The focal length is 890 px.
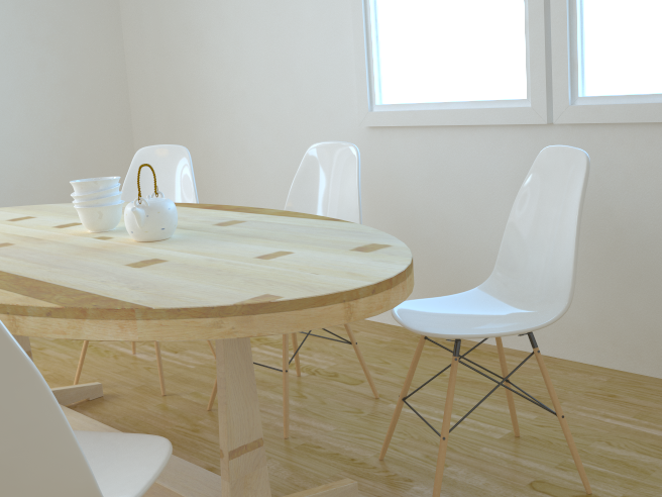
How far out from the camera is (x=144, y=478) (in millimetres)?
1560

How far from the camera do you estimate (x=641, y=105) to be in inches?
119

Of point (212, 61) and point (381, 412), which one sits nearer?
point (381, 412)

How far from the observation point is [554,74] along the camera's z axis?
10.6ft

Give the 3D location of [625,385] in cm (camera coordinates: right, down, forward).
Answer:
(102, 47, 317)

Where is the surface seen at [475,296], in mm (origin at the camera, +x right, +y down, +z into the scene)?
(421, 139, 2641)

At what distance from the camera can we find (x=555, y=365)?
342 centimetres

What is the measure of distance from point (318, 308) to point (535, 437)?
1.32 m

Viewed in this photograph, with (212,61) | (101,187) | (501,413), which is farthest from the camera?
(212,61)

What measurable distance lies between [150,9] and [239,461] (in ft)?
11.2

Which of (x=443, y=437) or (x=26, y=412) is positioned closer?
(x=26, y=412)

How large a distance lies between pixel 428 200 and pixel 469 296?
47.3 inches

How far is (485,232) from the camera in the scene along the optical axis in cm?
362

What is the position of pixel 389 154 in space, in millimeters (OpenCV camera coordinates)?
(251, -411, 3898)

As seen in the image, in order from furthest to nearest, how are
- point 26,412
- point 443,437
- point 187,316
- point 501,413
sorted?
point 501,413, point 443,437, point 187,316, point 26,412

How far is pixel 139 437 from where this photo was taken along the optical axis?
1.73 m

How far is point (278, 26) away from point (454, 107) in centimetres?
111

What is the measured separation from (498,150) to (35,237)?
1.80m

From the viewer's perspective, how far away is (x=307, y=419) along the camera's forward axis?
3.03 meters

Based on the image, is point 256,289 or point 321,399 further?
point 321,399

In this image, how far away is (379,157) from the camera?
3939 millimetres

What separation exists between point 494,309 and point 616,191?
0.92 meters

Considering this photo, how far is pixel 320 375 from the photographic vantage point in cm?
346
